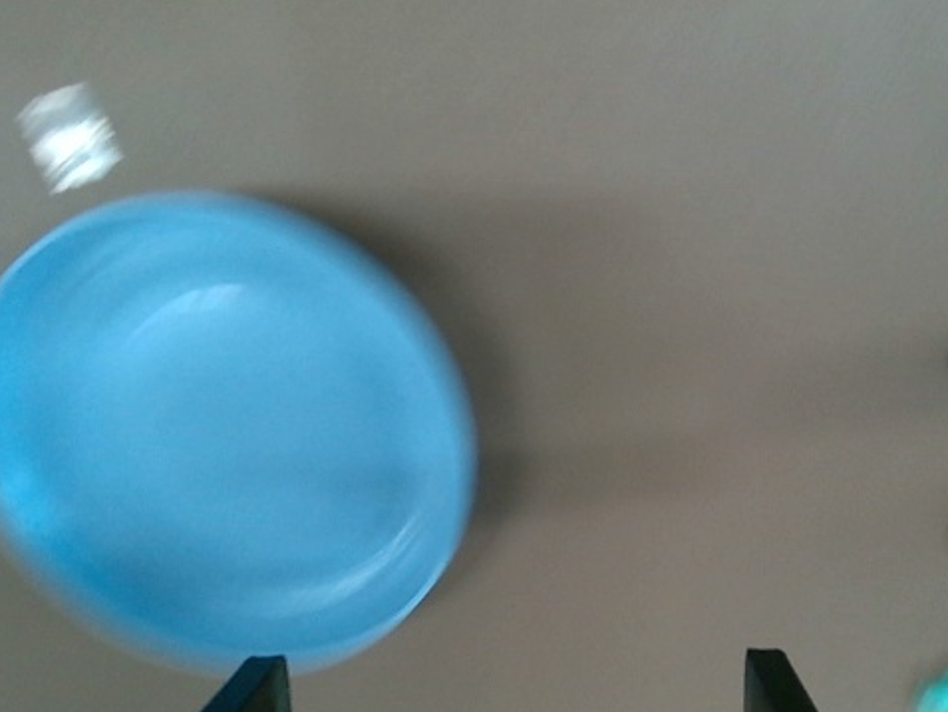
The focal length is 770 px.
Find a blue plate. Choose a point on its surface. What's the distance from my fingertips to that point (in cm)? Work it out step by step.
Where the fingertips would meet: at (522, 669), depth ~ 16.4 cm
Blue plate: at (217, 428), depth ~ 31.3 cm
Forward = object depth - fingertip depth = 31.3 - 16.4 = 14.9 cm
Right of the fingertips ~ -13.4 cm
Down from the fingertips ~ -4.2 cm
Distance = sqrt(forward**2 + right**2 + down**2) = sqrt(14.9**2 + (-13.4)**2 + (-4.2)**2) = 20.5 cm
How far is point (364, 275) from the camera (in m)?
0.279
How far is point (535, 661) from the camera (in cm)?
35.0
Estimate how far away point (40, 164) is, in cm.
29.0
